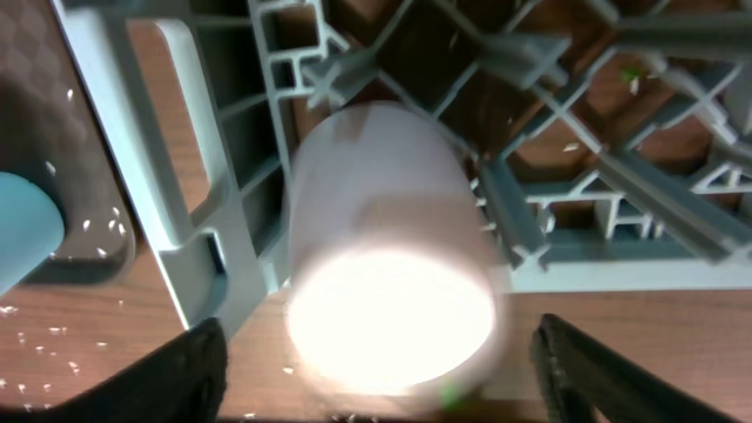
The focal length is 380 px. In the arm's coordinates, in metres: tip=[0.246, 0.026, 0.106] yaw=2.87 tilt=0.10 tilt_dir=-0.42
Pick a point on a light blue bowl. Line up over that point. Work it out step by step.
Light blue bowl: pixel (32, 228)
Spot straight below the gripper: (376, 315)
Gap right in the image ≈ -0.203 m
Gap up in the image ≈ -0.025 m, ignoring height (the point only appears above the landing spot because of the viewpoint)
Image right, in the arm's axes = (cos(yaw), sin(yaw)) = (cos(2.87), sin(2.87)) = (-0.963, 0.268)
Image up, in the arm's axes = (-sin(yaw), cos(yaw)) = (-0.268, -0.963)
Move = gap right × image right + gap up × image up = -0.203 × (-0.963, 0.268) + (-0.025) × (-0.268, -0.963) = (0.202, -0.030) m
Goal = tip + move = (0.246, 0.026) + (0.202, -0.030) = (0.448, -0.004) m
Length of the move = √(0.202² + (-0.030)²) = 0.204 m
Lined up before the move (within 0.02 m)? 0.204 ≥ 0.02, so no
